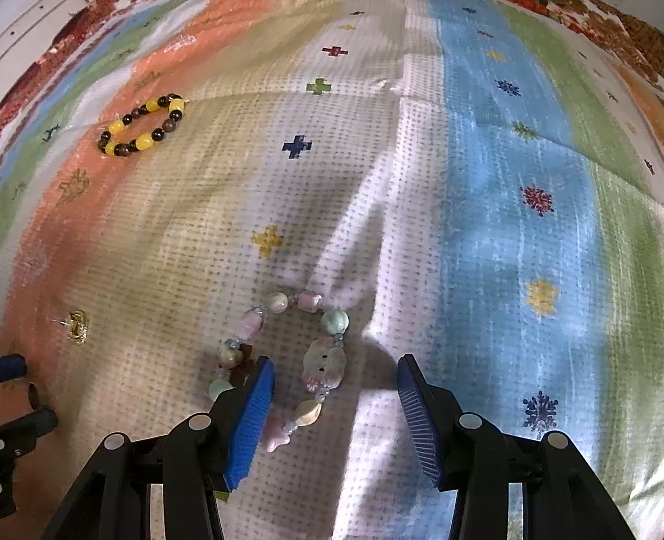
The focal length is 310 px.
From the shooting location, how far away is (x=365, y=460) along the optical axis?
10.1 cm

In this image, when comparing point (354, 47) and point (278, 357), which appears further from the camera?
point (354, 47)

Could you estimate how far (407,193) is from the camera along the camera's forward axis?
0.146 metres

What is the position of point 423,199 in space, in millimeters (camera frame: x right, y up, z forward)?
(45, 36, 145)

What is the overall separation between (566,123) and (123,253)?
0.333 metres

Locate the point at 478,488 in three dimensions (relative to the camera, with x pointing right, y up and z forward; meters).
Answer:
(0.032, -0.048, 0.049)

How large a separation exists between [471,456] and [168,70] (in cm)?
35.7

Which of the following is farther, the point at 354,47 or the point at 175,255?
the point at 354,47

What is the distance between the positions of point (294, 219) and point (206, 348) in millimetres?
72

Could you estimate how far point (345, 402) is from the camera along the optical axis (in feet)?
0.366

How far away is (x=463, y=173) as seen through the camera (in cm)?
15.1

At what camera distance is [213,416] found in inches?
3.04

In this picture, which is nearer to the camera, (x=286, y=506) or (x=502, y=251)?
(x=286, y=506)

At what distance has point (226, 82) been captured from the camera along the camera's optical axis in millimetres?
195

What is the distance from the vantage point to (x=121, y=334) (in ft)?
0.419

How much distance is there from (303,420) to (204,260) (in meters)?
0.088

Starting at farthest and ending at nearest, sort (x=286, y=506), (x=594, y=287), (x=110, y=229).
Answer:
(x=110, y=229), (x=594, y=287), (x=286, y=506)

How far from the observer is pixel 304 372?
0.117 m

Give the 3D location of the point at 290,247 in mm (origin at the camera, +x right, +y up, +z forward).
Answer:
(-19, 10, 139)

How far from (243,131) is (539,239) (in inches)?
7.21

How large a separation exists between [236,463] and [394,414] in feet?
0.220

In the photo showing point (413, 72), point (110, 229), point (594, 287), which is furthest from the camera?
point (413, 72)

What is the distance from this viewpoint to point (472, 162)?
0.154m
